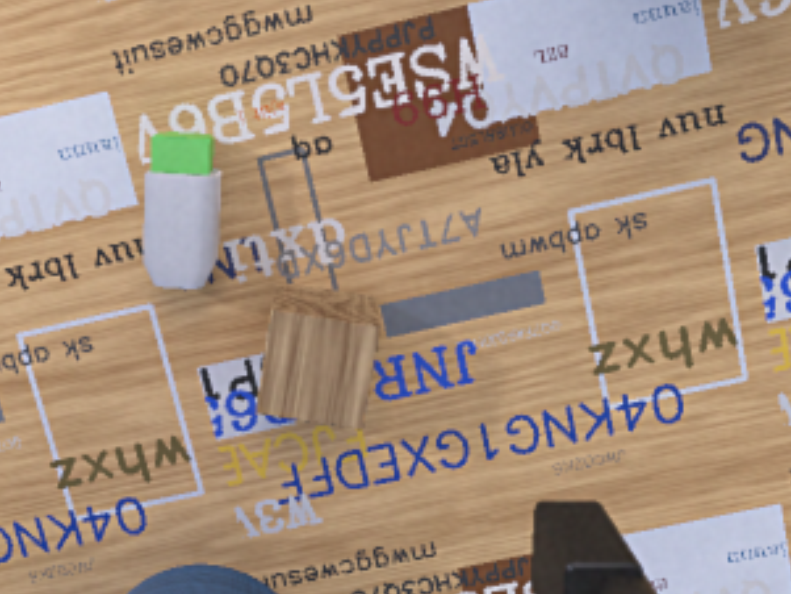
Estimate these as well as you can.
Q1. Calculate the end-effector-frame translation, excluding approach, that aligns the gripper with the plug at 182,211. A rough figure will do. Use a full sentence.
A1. The lateral and vertical move bringing the gripper in line with the plug at 182,211 is 2 cm to the left and 4 cm up.

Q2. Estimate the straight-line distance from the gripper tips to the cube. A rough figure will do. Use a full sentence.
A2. Measured at the fingertips, my distance to the cube is 7 cm.

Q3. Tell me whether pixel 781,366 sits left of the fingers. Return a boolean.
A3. false

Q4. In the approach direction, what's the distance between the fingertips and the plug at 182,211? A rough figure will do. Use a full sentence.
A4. Along the gripper's pointing direction, the plug at 182,211 lies ahead of the fingertips by 7 cm.

